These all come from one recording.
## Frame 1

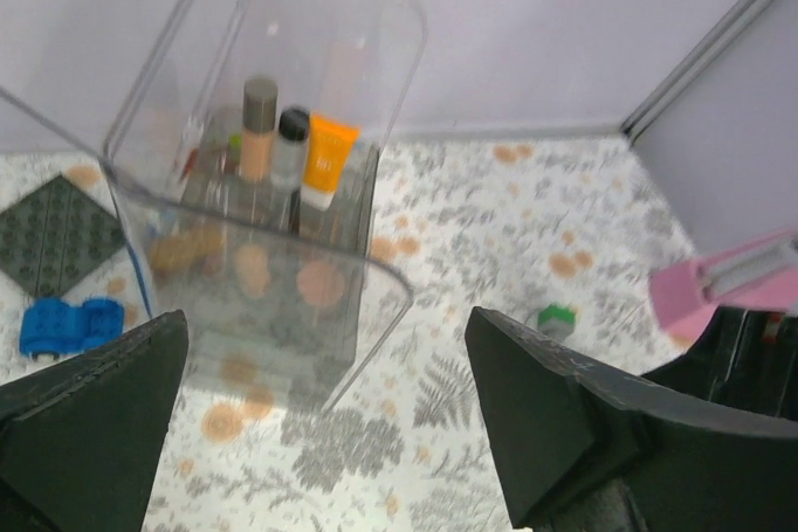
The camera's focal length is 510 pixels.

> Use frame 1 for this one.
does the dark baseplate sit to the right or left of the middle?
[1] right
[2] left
2
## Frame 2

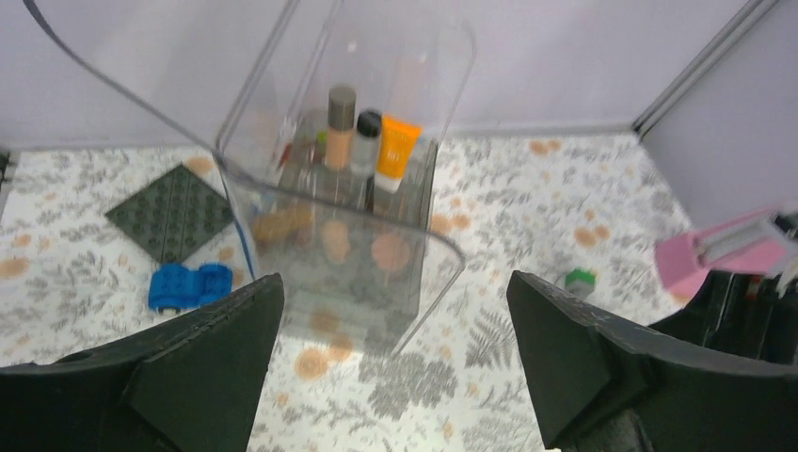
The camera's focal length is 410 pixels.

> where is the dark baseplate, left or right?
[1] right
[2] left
2
